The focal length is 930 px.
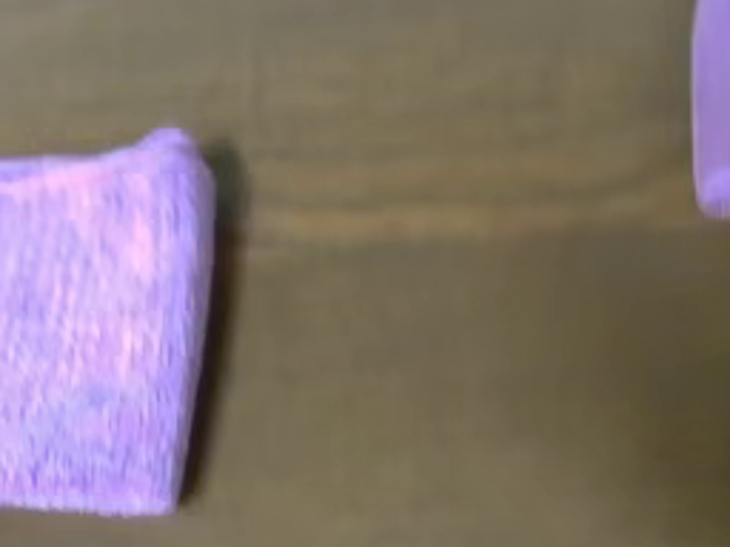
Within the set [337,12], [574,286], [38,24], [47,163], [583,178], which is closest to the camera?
[574,286]

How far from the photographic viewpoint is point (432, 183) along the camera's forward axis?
1.281 feet

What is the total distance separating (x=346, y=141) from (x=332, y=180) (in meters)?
0.022

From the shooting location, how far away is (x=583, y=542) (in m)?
0.298

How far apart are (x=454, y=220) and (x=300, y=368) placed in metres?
0.086

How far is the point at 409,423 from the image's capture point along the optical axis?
33.6cm

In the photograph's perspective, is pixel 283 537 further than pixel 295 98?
No

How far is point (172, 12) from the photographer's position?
48.2 cm

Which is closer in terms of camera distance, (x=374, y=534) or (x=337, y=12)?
(x=374, y=534)

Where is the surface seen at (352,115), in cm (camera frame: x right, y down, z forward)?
(-0.4, -6.9, 41.9)

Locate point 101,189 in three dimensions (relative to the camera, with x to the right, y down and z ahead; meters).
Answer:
(-0.107, -0.034, 0.399)

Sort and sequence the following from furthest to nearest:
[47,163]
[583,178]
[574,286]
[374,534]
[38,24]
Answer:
1. [38,24]
2. [47,163]
3. [583,178]
4. [574,286]
5. [374,534]

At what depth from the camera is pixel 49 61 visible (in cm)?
48.2

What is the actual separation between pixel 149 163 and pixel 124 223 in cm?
2.6

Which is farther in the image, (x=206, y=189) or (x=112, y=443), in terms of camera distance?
(x=206, y=189)

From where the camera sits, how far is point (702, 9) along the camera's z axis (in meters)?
0.394

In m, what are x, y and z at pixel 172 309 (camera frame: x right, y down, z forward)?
(-0.071, 0.014, 0.356)

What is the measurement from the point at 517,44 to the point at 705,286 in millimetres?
147

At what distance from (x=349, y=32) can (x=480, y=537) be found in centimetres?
24.9

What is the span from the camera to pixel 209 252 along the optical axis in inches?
14.79

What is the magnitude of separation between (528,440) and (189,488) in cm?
12.6

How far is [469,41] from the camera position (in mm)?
427

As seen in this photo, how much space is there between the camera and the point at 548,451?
12.51 inches
